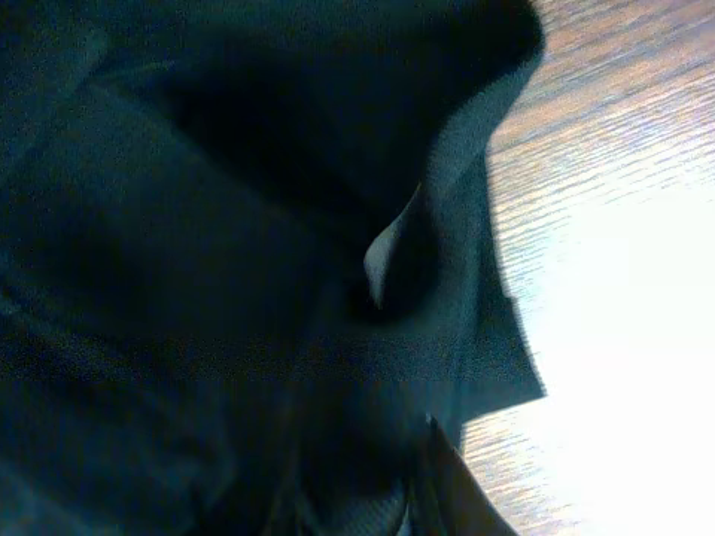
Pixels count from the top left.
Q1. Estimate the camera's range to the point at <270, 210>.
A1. 14.3cm

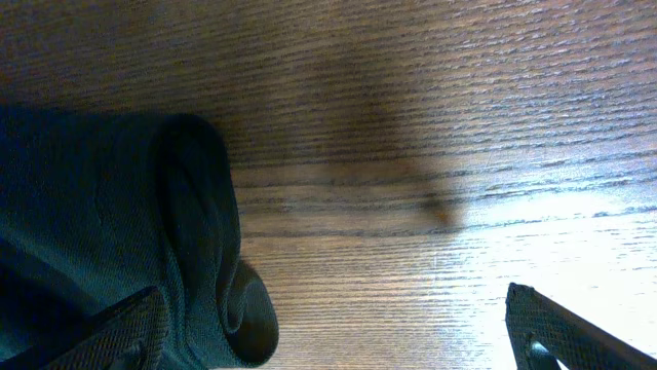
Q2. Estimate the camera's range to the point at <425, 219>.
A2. 12.0cm

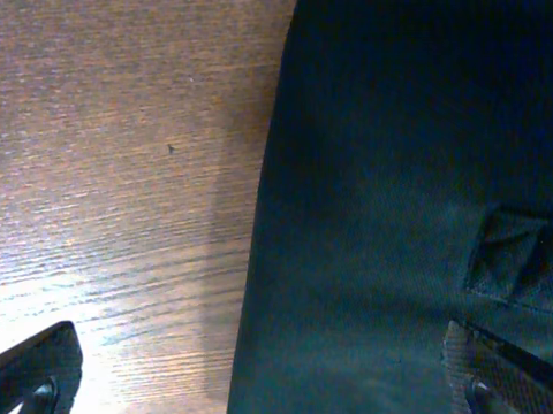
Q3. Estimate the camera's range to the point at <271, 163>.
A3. 14.2cm

